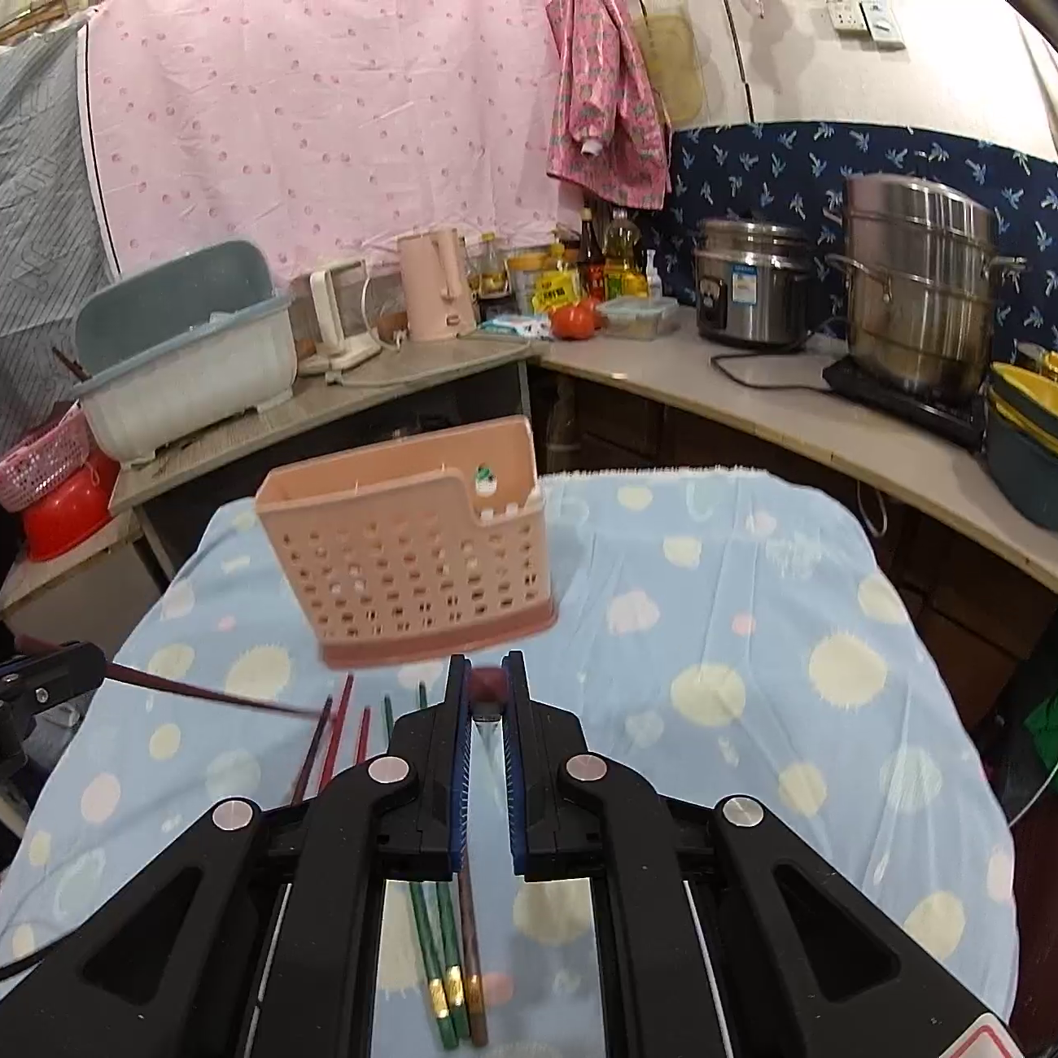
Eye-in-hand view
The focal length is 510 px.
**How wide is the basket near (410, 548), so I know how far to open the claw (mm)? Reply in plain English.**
The real width of the basket near (410, 548) is roughly 178mm.

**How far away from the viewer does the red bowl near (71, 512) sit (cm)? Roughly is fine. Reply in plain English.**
The camera sees the red bowl near (71, 512) at a depth of 68cm.

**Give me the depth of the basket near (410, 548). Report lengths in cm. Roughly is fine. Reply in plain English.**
From where the picture was taken, the basket near (410, 548) is about 32cm away.

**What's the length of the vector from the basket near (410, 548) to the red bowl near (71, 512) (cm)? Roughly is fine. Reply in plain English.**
Straight-line distance, the basket near (410, 548) to the red bowl near (71, 512): 79cm.

